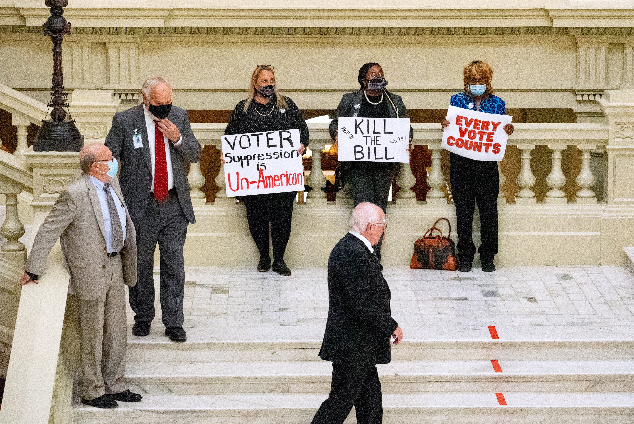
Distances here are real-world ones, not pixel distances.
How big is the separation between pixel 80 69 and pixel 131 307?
26.9ft

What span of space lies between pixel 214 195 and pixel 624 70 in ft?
25.2

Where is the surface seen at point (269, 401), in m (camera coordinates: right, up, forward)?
(-0.35, -1.42, 11.67)

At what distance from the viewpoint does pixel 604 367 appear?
12.2m

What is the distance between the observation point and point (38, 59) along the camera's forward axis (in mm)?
20501

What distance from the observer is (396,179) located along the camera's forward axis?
16.5 metres

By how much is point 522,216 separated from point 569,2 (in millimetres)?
4963

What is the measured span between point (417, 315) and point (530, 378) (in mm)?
1751

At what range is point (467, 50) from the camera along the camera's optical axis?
68.2 ft

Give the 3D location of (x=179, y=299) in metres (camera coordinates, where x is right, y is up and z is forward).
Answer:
(-1.09, -0.69, 12.35)

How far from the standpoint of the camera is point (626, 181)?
1605 cm

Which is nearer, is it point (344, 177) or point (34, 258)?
point (34, 258)

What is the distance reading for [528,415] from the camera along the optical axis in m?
11.5

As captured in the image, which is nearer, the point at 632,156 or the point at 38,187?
the point at 38,187

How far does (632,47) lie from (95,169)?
1158cm

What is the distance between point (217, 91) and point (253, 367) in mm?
9244

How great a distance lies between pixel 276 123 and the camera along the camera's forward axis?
50.1ft

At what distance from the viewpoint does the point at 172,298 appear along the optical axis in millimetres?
12315

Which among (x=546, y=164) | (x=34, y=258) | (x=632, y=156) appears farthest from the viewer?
(x=546, y=164)

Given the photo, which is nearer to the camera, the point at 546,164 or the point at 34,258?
the point at 34,258

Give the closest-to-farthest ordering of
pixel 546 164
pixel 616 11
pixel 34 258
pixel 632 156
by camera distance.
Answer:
pixel 34 258 → pixel 632 156 → pixel 616 11 → pixel 546 164

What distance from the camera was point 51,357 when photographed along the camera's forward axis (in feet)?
34.4

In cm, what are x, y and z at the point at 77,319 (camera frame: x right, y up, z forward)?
(-170, -76, 1112)
